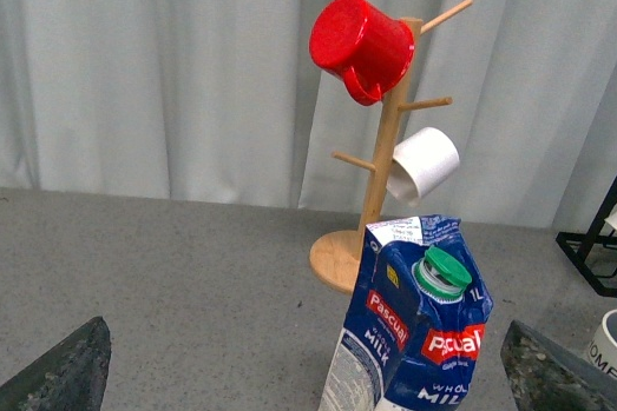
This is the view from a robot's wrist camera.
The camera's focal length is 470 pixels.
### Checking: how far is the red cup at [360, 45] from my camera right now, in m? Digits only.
0.393

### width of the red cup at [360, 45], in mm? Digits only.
93

